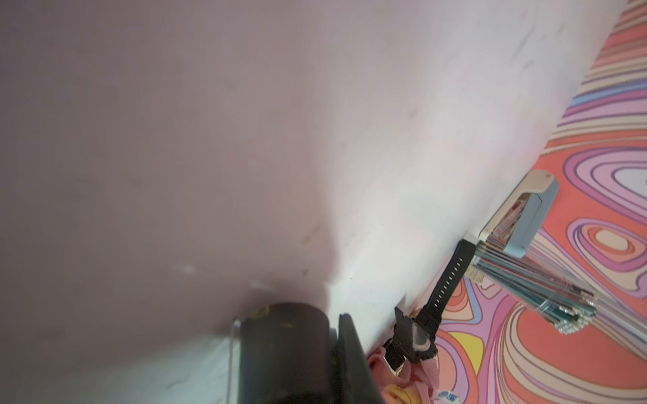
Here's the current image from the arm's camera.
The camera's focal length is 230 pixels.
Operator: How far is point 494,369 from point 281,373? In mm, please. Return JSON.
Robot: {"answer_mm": 909}
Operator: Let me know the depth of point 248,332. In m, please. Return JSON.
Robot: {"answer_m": 0.069}
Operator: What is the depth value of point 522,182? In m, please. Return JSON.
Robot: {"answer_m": 0.414}
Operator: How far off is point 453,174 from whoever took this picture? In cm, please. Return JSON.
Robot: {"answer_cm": 13.5}
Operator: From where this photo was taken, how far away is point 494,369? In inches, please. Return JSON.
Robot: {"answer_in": 26.4}
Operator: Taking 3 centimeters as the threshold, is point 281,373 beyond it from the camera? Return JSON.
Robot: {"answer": true}
